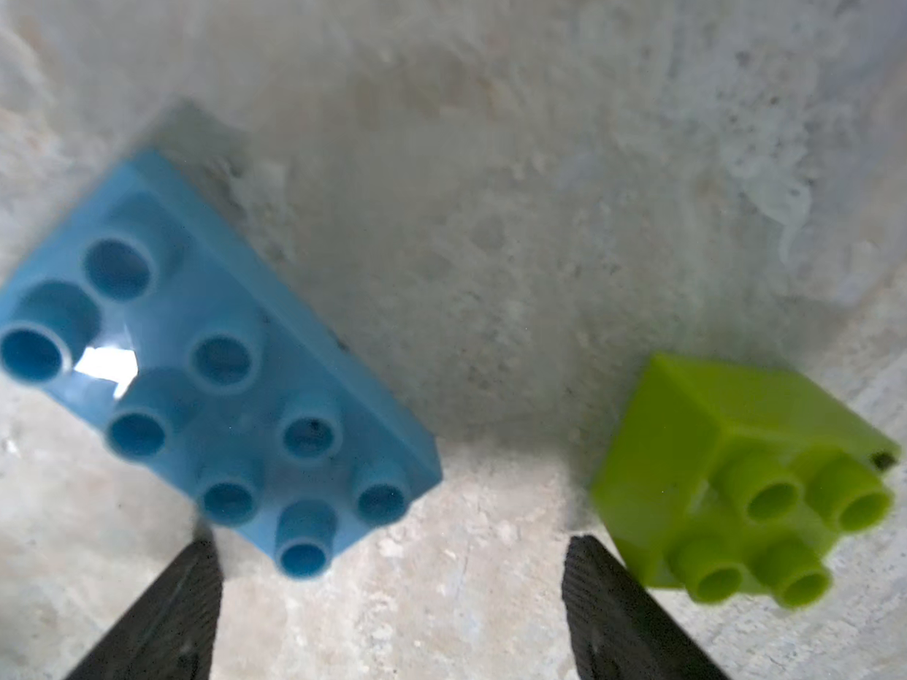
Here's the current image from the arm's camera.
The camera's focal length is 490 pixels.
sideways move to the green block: 5.1 cm to the right
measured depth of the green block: 7.1 cm
